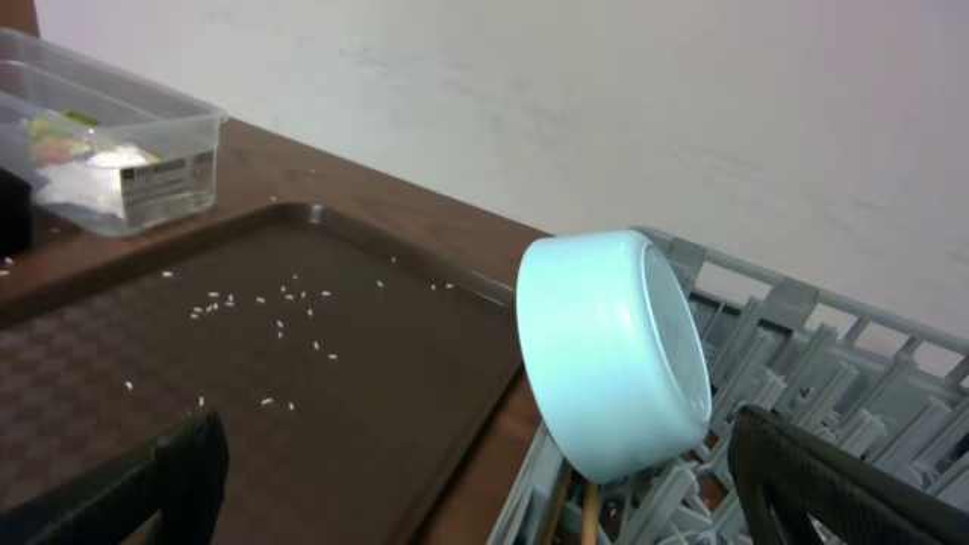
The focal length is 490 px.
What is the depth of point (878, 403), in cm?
38.2
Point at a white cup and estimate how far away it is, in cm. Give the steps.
Location: (607, 330)
Edge pixels: (575, 236), (647, 466)
Apparent size = √((647 - 575)² + (466 - 236)²) = 241 px
Real size ≈ 10.0 cm
Depth = focal length × real size / apparent size = 490 × 10.0 / 241 = 20.3 cm
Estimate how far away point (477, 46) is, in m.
0.577
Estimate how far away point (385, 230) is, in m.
0.539
